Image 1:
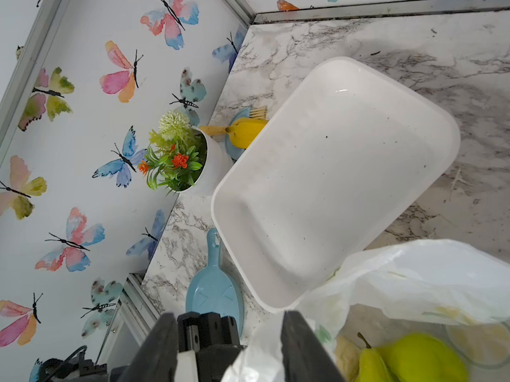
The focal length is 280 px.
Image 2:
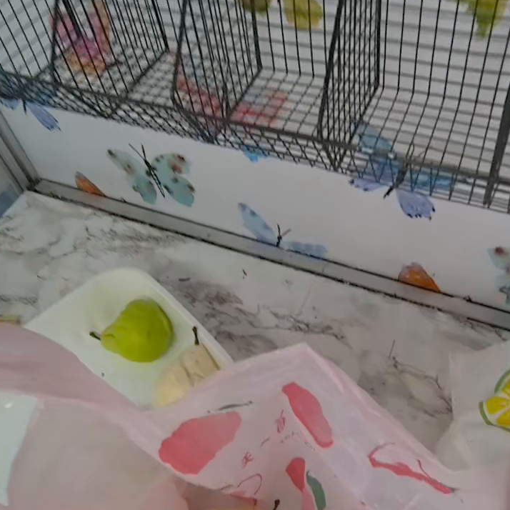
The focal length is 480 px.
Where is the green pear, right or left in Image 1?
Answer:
Right
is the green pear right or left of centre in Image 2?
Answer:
Left
